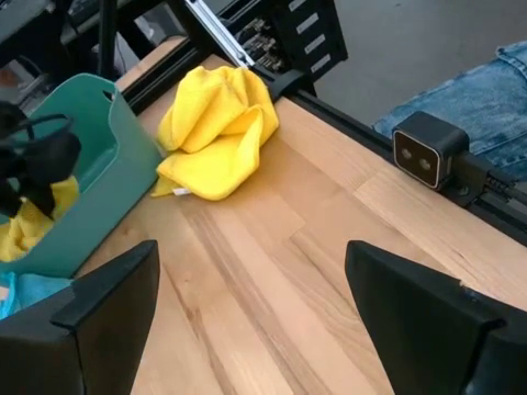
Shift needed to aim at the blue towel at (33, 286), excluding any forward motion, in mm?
212 millimetres to the left, 158 millimetres down
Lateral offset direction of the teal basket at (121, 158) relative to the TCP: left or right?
left
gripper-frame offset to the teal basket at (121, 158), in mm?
131 millimetres to the left, 40 millimetres down, 315 millimetres forward
